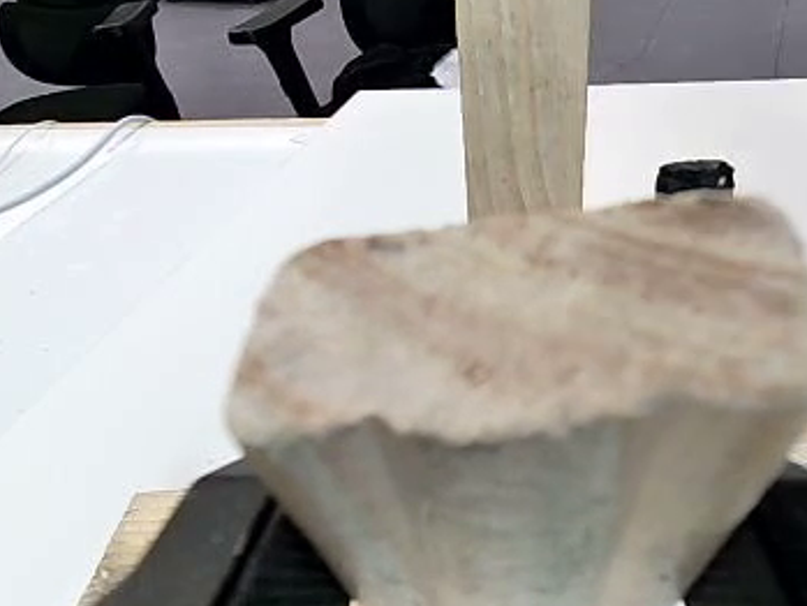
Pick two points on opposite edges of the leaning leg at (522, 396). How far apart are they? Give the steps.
Real size: about 4.9 cm
Endpoints: (320, 243), (720, 547)
Size in pixels = sqrt((720 - 320)^2 + (547 - 243)^2) = 502 px
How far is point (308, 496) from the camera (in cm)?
6.3
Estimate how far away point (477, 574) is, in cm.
7.0
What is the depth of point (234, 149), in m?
0.531
